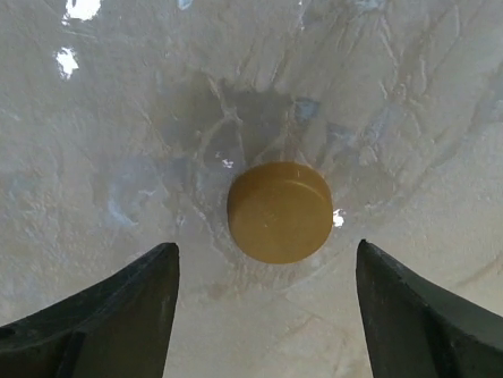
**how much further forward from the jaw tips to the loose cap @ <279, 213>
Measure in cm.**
1.9 centimetres.

